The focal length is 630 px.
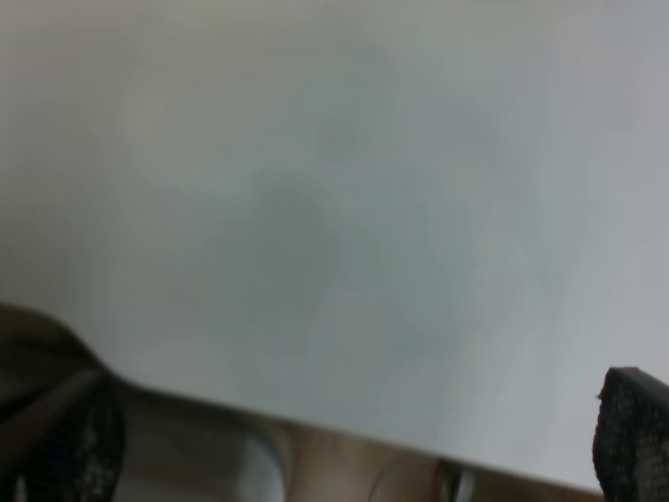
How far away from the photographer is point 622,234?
1.023ft

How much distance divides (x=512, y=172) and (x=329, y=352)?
12.6cm

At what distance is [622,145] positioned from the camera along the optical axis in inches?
12.22

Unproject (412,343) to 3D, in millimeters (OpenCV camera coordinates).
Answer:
(37, 45, 315)

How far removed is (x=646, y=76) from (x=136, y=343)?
28.0cm

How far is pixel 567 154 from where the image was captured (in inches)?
12.26

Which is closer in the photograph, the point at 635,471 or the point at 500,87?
the point at 635,471

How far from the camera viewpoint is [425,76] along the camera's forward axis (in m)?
0.311

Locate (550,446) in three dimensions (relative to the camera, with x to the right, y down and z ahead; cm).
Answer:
(10.4, 9.5, 31.4)

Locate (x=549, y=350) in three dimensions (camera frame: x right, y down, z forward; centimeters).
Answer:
(10.4, 4.8, 31.4)

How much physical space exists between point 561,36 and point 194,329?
0.228 m

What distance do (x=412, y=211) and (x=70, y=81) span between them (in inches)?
7.10

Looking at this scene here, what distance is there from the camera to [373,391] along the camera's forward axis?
1.036ft

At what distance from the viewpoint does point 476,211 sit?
31.4cm

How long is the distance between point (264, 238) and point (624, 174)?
0.178m

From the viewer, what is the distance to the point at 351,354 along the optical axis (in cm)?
31.6

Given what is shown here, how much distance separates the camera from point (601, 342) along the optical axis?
1.026 ft

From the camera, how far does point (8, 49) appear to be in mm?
317

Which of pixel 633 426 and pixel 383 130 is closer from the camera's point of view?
pixel 633 426

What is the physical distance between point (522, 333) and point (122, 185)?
21.0 cm
